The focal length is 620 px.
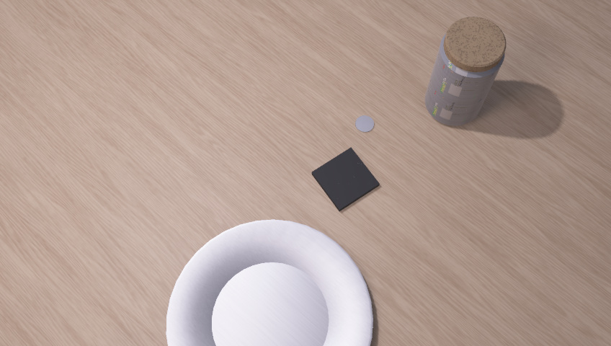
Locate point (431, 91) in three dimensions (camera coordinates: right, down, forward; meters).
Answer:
(0.167, -0.107, 0.814)

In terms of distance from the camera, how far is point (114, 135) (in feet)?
2.818

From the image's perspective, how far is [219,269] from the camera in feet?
2.524

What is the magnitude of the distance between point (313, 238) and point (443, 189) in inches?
7.30

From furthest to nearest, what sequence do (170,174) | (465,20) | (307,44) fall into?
1. (307,44)
2. (170,174)
3. (465,20)

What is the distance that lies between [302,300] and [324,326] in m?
0.041

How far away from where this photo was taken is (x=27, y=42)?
924mm

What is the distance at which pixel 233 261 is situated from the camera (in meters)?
0.774

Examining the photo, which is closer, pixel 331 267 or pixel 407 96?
pixel 331 267

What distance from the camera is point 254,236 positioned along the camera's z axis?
78.1 centimetres

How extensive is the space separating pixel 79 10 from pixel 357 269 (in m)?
0.582

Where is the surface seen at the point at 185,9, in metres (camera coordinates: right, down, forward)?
(-0.183, -0.250, 0.942)

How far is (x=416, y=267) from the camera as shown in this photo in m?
0.774

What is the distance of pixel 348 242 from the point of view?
2.588 feet

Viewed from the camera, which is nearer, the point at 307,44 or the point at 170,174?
the point at 170,174

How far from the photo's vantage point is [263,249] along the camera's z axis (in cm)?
77.9

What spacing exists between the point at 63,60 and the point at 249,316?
47.5 cm

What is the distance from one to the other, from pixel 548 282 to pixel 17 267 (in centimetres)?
66.8

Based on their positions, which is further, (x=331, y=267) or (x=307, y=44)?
(x=307, y=44)

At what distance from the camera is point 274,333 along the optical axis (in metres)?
0.742

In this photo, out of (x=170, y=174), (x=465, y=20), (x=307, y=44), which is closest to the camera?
(x=465, y=20)

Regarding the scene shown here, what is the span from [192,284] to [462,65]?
41.8 cm

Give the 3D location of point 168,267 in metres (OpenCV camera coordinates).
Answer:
(-0.173, 0.120, 0.782)
